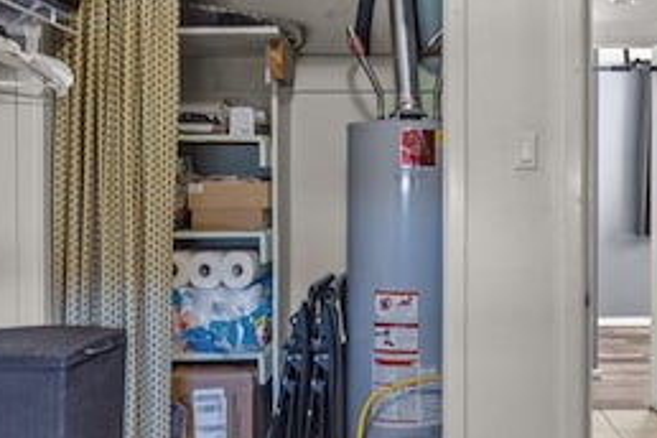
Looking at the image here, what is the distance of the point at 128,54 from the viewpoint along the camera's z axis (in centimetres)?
226

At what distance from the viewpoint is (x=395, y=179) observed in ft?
8.29

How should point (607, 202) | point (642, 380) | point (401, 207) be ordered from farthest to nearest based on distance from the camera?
1. point (607, 202)
2. point (642, 380)
3. point (401, 207)

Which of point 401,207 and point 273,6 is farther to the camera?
point 273,6

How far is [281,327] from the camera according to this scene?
3.02m

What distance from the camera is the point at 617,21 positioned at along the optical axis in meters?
3.87

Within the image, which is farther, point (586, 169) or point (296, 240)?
point (296, 240)

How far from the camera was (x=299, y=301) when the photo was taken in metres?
3.24

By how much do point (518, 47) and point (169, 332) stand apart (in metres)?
1.35

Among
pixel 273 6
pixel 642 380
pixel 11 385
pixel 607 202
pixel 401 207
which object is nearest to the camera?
pixel 11 385

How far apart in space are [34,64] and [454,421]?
1.43 meters

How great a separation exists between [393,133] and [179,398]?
3.91 ft

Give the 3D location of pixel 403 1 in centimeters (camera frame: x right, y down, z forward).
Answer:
(29, -80, 264)

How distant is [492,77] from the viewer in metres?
2.04

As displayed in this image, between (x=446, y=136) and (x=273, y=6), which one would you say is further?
(x=273, y=6)

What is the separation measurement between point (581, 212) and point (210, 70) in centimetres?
173

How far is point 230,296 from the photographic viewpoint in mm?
2711

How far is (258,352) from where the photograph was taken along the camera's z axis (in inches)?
106

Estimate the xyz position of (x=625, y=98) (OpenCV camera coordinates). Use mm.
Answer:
(2565, -1044, 5889)

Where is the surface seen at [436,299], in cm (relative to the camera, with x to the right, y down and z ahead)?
(39, 28, 251)

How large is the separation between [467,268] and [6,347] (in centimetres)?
120

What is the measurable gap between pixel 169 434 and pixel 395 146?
1.19m

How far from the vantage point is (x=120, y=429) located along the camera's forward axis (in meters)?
2.18
